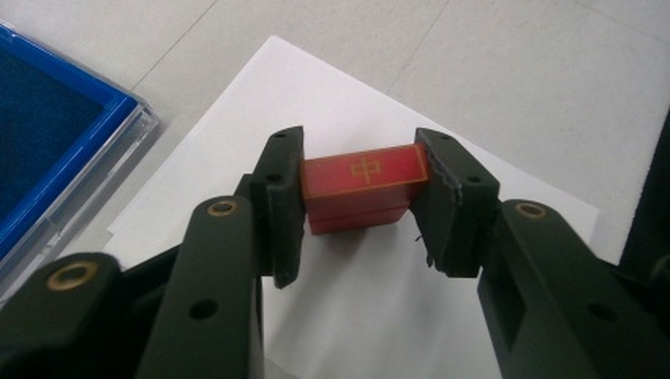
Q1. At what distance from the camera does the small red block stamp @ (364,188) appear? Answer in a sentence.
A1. Measured from the camera, the small red block stamp @ (364,188) is 9.3 cm away.

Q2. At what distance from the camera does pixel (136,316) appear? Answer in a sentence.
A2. Measured from the camera, pixel (136,316) is 6.3 cm away.

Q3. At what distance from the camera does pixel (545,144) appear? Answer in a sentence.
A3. Measured from the camera, pixel (545,144) is 14.1 cm away.

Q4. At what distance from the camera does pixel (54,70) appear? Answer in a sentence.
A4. Measured from the camera, pixel (54,70) is 12.7 cm away.

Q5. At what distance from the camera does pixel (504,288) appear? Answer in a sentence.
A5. Measured from the camera, pixel (504,288) is 7.6 cm away.

